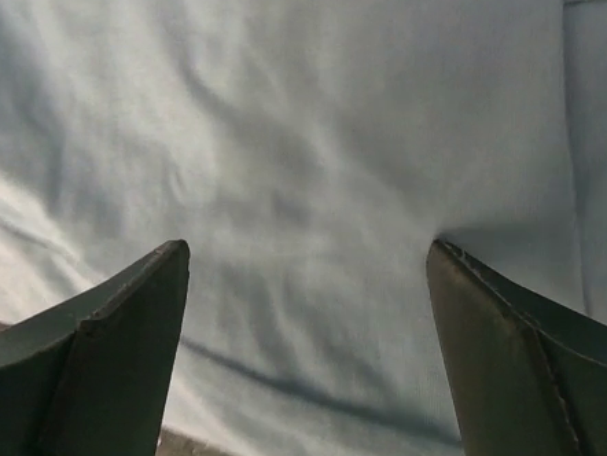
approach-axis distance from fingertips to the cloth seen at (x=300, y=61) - 3.2cm
